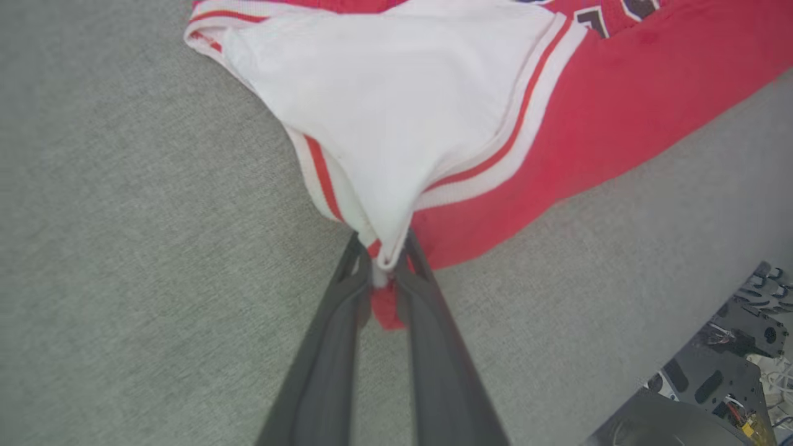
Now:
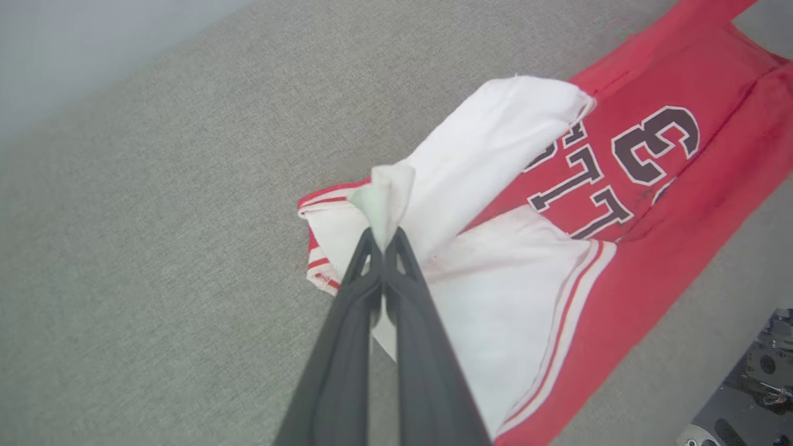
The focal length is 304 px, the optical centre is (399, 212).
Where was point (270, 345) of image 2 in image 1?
[196, 258]
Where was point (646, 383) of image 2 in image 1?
[644, 324]
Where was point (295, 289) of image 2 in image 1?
[232, 188]
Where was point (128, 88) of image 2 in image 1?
out of view
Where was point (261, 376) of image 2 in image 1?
[184, 296]
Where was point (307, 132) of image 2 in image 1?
out of view
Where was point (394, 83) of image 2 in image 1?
out of view
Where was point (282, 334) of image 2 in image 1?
[213, 245]
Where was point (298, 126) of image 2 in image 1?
out of view
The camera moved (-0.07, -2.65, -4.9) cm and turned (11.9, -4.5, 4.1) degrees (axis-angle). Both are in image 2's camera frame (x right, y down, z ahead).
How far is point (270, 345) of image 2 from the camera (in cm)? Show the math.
Same point in image 1: (196, 258)
Lens distortion: small
Without the rotation = (196, 258) rotated by (-11.9, 4.5, -4.1) degrees = (224, 336)
Disparity in x = 224 − 270 = -46 px
Pixels from centre = 224 − 399 = -175 px
Depth = (focal length × move right − pixels from centre × move ahead) / disparity = (304 × (-0.07) − (-175) × (-4.9)) / (-46) = (-21.28 − 857.5) / (-46) = -878.78 / (-46) = 19.1 cm
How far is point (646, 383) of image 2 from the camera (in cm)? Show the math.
Same point in image 1: (644, 324)
Lens distortion: too large to triangulate
Depth ≈ 20.3 cm
